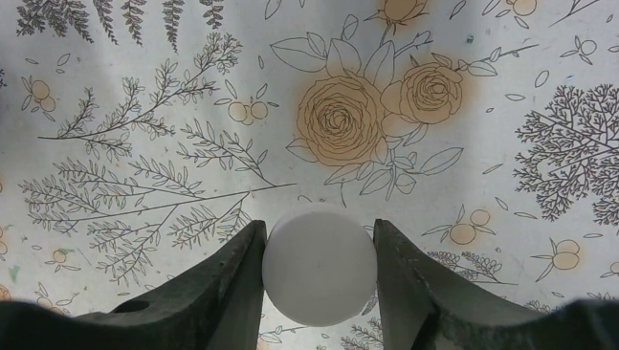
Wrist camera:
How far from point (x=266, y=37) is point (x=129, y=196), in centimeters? Approximately 11.0cm.
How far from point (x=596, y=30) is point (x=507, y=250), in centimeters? Approximately 9.9cm.
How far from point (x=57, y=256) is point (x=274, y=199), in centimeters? Approximately 13.6cm.
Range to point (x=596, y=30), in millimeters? Approximately 159mm.
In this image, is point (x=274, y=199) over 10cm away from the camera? Yes.
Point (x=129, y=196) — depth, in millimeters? Approximately 220mm.
